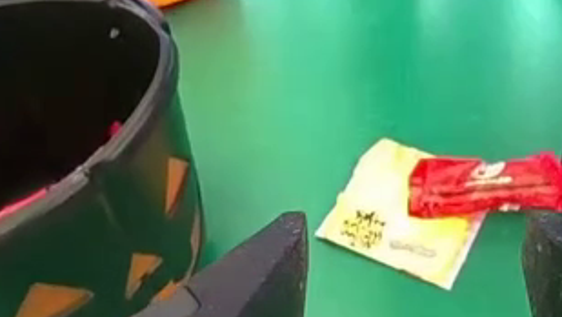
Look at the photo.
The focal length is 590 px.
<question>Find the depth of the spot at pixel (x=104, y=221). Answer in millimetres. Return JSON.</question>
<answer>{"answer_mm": 211}</answer>
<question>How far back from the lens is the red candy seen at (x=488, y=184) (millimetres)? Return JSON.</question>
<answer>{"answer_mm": 319}</answer>
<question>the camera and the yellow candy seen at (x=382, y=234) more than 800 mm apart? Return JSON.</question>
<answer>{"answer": false}</answer>
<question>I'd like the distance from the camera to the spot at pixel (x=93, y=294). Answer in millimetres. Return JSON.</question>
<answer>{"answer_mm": 227}</answer>
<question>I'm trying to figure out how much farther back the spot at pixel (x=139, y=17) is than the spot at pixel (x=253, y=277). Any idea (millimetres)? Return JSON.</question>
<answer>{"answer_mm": 197}</answer>
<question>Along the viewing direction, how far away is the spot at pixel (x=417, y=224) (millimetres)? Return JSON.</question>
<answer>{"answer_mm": 323}</answer>
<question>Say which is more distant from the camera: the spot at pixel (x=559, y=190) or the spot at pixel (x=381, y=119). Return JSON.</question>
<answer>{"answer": "spot at pixel (x=381, y=119)"}</answer>
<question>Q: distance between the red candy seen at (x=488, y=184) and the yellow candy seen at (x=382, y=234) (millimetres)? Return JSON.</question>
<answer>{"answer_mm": 65}</answer>
